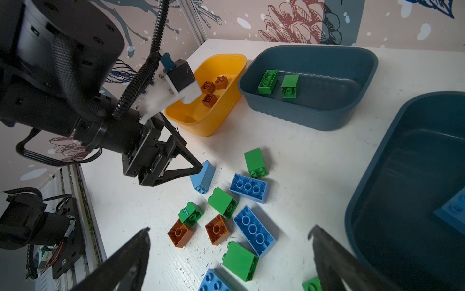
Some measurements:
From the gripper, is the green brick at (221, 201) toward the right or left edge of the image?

left

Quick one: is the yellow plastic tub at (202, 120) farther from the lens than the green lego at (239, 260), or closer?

farther

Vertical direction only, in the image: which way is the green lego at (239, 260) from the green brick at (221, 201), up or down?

down

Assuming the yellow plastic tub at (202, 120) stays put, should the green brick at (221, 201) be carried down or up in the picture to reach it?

up

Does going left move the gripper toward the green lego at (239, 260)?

nope

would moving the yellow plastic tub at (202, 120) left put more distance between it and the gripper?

yep

